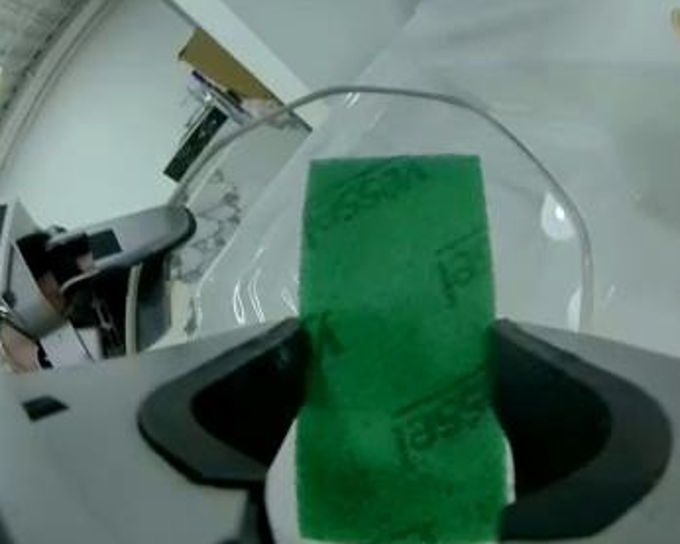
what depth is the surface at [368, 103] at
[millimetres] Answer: 281
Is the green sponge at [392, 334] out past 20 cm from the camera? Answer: no
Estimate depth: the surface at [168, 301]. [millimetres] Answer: 250
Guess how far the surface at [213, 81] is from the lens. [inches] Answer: 47.1
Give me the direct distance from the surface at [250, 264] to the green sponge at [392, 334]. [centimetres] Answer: 23.8
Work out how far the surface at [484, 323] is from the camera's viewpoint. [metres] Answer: 0.102
